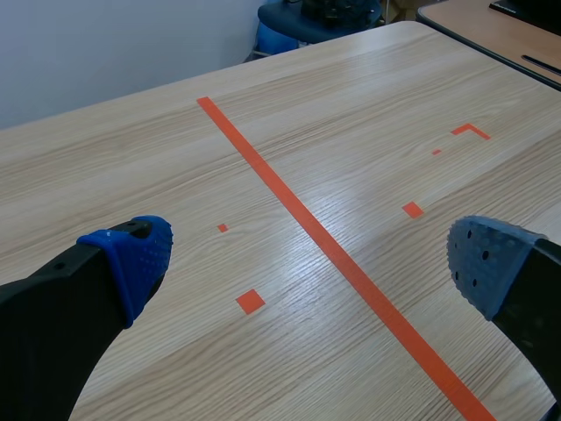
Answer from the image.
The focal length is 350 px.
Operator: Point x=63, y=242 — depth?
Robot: 345 mm.
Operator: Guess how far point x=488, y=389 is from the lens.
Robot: 280 mm.
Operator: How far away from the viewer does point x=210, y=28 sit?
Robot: 1392 mm.
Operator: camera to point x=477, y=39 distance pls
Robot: 697 mm.
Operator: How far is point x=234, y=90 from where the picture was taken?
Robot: 529 mm.
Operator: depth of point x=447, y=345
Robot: 301 mm.
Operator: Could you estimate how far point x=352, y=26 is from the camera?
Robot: 1460 mm.
